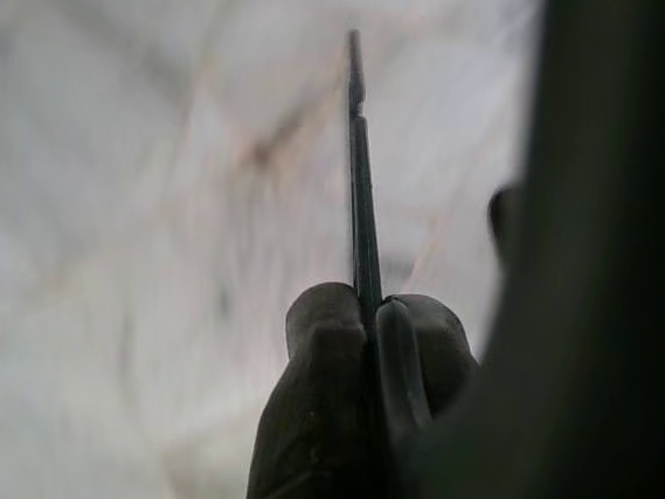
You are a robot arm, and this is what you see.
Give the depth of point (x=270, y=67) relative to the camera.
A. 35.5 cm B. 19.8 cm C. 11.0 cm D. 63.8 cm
D
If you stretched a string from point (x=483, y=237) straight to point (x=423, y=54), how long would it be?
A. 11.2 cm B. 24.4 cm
B
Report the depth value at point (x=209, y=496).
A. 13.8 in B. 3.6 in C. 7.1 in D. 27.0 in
D
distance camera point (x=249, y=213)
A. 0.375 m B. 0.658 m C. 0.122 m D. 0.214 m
B
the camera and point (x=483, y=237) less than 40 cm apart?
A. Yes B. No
B
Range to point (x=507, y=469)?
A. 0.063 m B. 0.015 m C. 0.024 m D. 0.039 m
A
